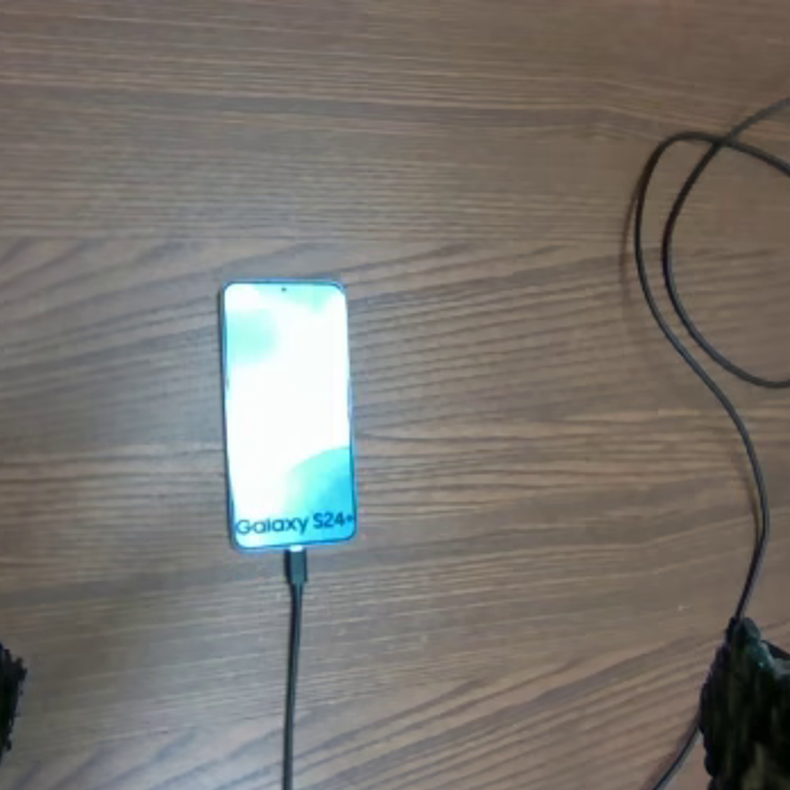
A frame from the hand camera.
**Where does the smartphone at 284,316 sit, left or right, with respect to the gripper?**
left

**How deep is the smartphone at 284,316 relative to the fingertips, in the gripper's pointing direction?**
approx. 35.5cm

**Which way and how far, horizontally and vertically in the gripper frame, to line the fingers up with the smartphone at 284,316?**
5.1cm to the left, then 7.3cm down

